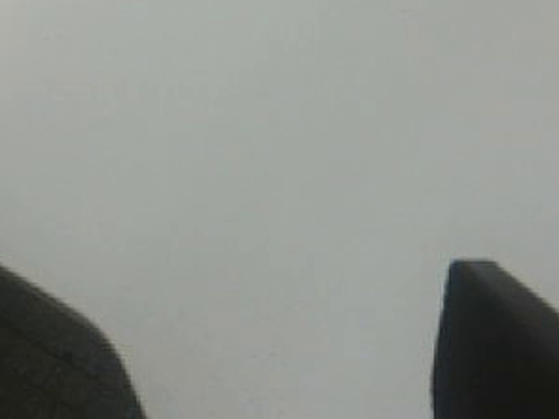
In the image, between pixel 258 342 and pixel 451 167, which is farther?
pixel 451 167

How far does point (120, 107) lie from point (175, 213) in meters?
0.050

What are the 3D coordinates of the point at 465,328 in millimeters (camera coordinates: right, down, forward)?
(21, 13, 113)

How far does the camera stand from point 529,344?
0.325 ft

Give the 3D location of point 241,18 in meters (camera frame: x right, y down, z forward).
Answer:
(-0.016, -0.081, 0.395)

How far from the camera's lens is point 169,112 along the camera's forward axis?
37.7 cm

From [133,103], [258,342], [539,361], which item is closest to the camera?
[539,361]

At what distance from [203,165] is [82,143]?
0.049 meters

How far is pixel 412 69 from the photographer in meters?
0.393

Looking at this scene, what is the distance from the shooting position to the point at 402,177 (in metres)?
0.375

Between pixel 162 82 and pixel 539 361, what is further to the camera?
pixel 162 82

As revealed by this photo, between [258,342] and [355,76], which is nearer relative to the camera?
[258,342]

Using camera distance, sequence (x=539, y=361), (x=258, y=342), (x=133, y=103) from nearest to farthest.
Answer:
(x=539, y=361) → (x=258, y=342) → (x=133, y=103)

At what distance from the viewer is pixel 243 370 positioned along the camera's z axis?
345 mm

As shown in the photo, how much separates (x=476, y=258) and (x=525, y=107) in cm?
6.9

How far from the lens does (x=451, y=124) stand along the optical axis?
385mm

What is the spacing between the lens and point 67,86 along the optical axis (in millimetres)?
378

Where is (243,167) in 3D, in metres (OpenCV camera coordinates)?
(-0.014, -0.016, 0.371)

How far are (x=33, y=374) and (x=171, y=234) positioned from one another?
847mm

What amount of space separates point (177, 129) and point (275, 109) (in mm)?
41

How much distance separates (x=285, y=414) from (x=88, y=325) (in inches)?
3.11

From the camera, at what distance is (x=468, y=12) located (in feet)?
1.329

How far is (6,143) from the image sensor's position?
0.367 metres
